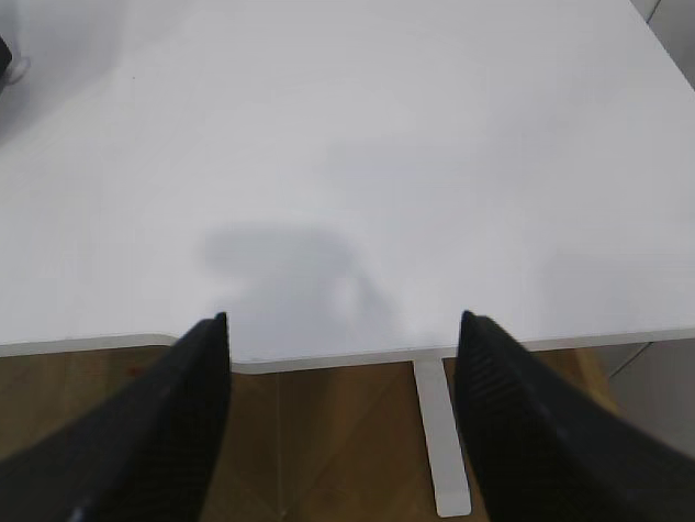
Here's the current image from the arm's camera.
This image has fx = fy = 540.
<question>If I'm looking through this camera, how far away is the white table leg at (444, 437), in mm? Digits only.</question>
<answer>1144</answer>
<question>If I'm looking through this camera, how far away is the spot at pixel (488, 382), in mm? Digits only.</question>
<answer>101</answer>
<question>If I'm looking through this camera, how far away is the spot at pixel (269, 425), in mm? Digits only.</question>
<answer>1160</answer>
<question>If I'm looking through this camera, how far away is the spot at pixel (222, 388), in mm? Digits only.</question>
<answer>113</answer>
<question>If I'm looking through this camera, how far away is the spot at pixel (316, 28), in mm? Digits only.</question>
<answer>510</answer>
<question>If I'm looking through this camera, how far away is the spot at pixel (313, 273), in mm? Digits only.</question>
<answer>365</answer>
